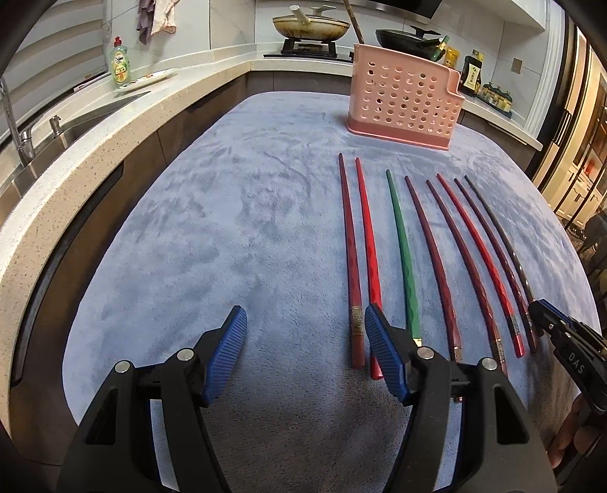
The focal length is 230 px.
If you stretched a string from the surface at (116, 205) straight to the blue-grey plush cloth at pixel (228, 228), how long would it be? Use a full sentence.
The distance separating the surface at (116, 205) and the blue-grey plush cloth at pixel (228, 228) is roughly 0.195 m.
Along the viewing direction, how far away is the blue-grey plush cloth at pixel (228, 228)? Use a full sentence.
The depth of the blue-grey plush cloth at pixel (228, 228) is 0.189 m.
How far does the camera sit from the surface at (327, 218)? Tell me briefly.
The surface at (327, 218) is at a depth of 0.201 m.
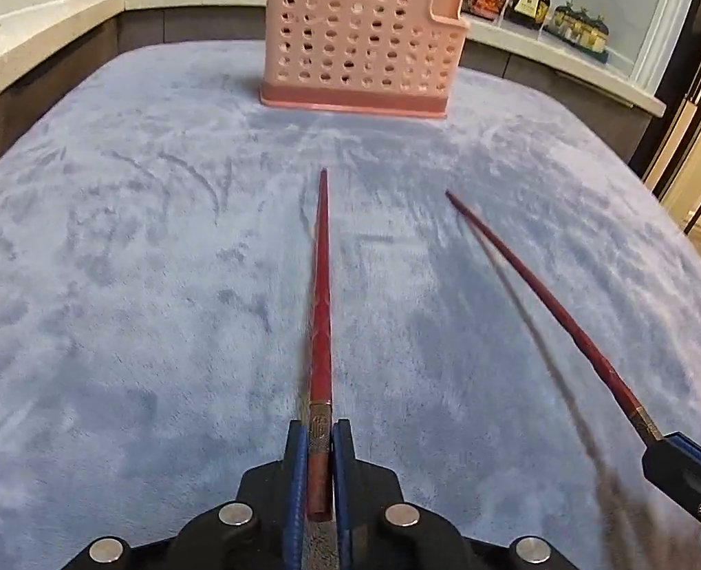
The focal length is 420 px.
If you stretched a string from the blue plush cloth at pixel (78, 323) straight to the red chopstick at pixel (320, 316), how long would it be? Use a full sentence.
The distance separating the blue plush cloth at pixel (78, 323) and the red chopstick at pixel (320, 316) is roughly 0.118 m.
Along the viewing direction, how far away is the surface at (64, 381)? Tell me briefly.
The depth of the surface at (64, 381) is 0.151 m.
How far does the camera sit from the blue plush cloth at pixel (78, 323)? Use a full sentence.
The blue plush cloth at pixel (78, 323) is at a depth of 0.172 m.
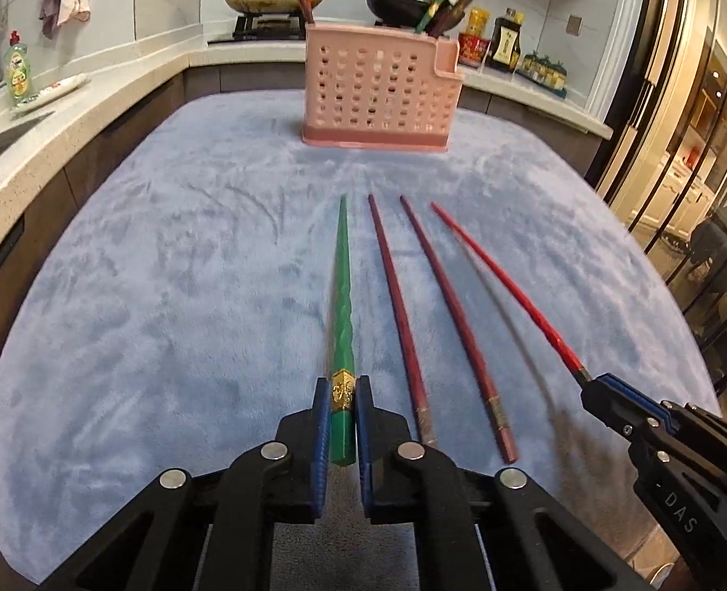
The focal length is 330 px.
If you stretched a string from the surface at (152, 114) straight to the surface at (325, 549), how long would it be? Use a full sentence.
The distance separating the surface at (152, 114) and the surface at (325, 549) is roughly 0.691 m.
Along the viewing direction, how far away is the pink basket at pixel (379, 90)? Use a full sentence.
The depth of the pink basket at pixel (379, 90) is 0.316 m.
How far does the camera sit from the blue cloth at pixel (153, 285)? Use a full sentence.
The blue cloth at pixel (153, 285) is at a depth of 0.196 m.
